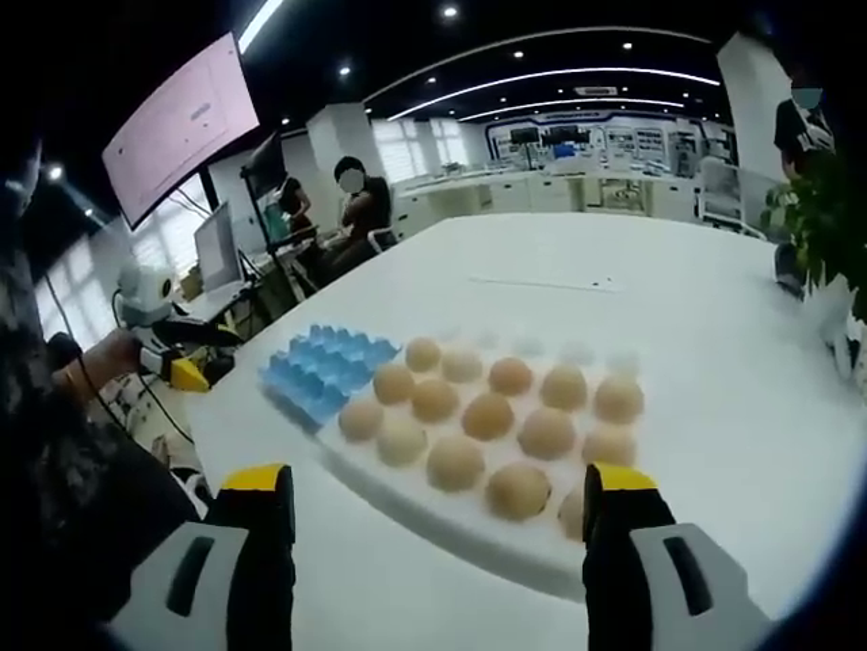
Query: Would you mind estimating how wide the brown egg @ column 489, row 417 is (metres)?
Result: 0.044 m.
